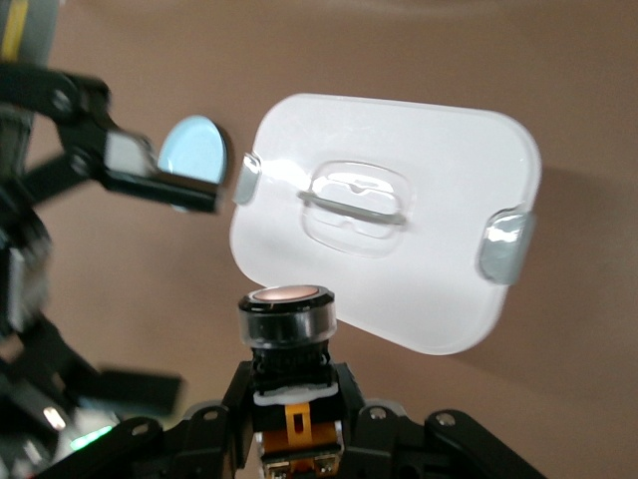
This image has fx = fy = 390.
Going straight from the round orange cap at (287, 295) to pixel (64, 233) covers 109cm.
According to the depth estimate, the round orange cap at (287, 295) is 14cm from the camera.
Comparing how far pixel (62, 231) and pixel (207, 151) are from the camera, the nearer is pixel (207, 151).
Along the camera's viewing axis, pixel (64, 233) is 101cm out.
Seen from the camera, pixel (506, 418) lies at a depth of 46cm.
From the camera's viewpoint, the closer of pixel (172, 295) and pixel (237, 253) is pixel (237, 253).
